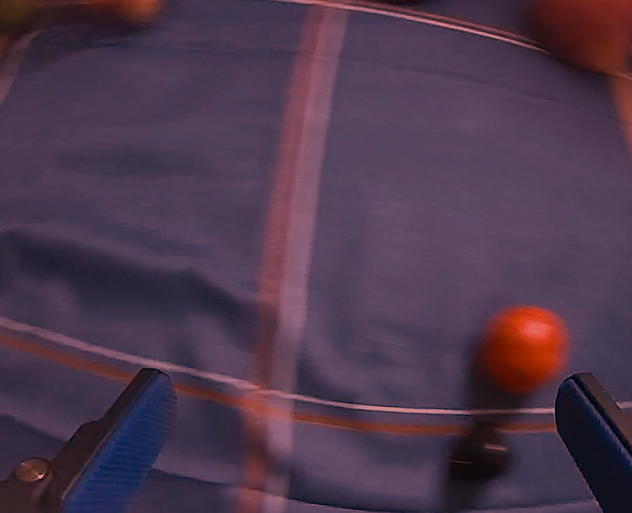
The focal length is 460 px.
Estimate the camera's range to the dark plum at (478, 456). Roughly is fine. about 16 cm
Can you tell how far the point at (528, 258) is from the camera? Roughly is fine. about 20 cm
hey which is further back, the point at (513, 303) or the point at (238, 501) the point at (513, 303)
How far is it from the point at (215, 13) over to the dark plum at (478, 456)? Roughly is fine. about 27 cm
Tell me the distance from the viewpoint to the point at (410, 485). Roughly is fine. about 17 cm
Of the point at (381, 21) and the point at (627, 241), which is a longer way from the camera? the point at (381, 21)
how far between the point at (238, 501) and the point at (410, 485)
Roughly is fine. about 7 cm
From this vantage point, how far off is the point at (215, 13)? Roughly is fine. about 24 cm
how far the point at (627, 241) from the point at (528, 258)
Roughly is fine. about 7 cm
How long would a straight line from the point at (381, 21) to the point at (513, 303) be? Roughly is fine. about 18 cm
